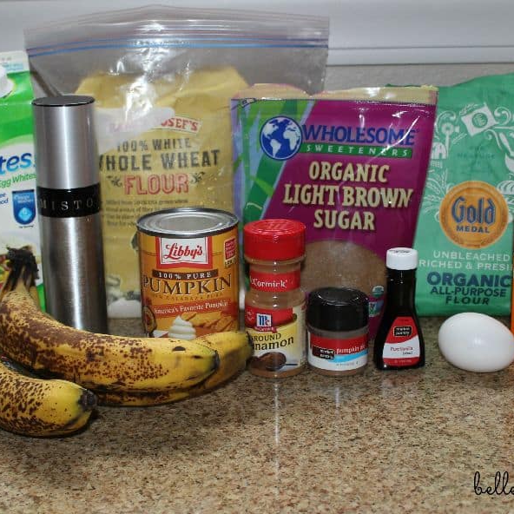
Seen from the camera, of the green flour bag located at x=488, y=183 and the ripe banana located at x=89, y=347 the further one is the green flour bag.
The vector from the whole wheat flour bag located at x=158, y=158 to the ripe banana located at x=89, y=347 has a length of 22.4 centimetres.
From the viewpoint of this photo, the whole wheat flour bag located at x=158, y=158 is 108.0 centimetres away.
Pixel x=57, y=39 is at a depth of 108.0 centimetres.
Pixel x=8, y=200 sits 104.9 centimetres from the camera.
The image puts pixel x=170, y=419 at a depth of 94.2 centimetres.
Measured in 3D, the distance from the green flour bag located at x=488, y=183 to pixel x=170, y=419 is 33.6 centimetres.
